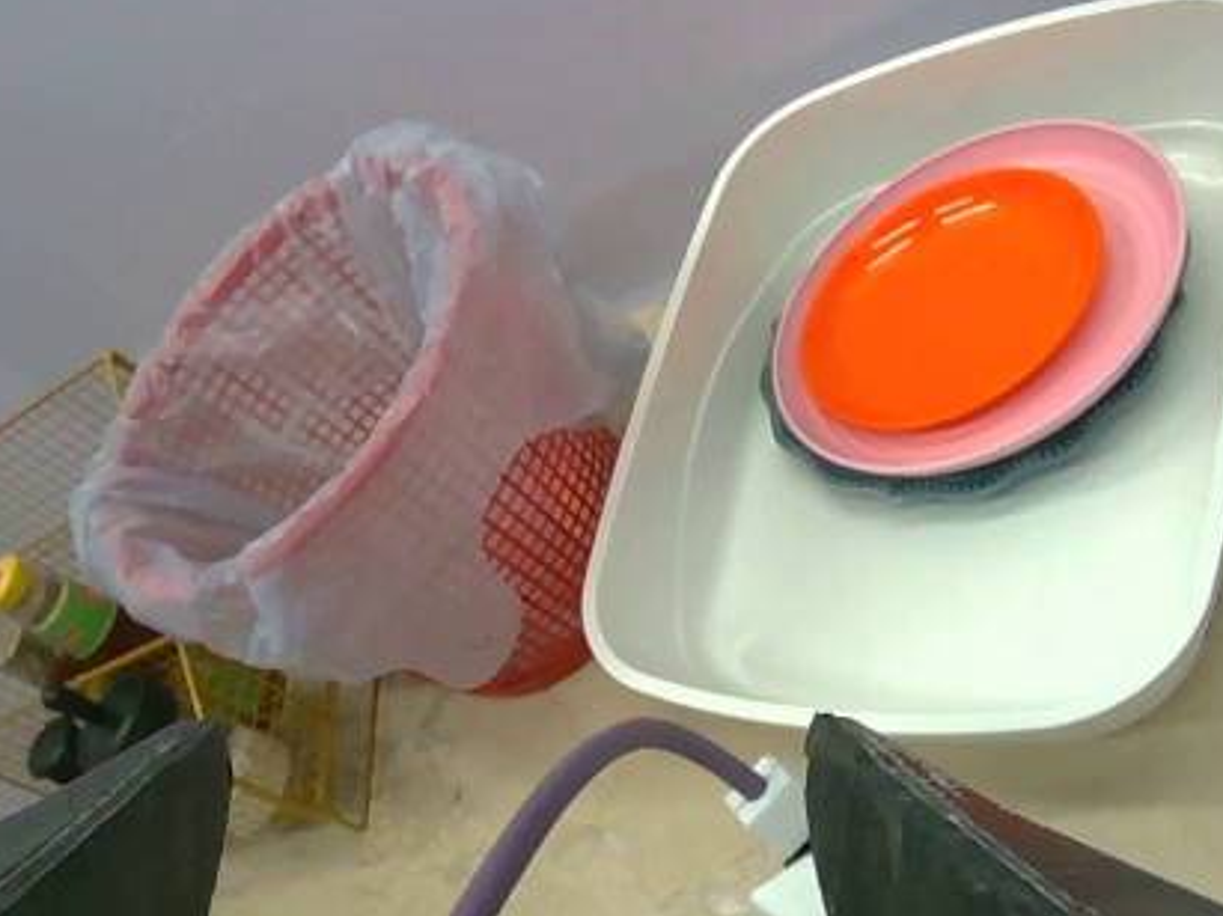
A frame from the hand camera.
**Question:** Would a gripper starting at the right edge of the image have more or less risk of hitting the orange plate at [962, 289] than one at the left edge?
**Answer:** More.

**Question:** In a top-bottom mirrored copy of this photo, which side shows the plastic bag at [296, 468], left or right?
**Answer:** Left.

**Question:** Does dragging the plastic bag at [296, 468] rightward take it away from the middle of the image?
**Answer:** No.

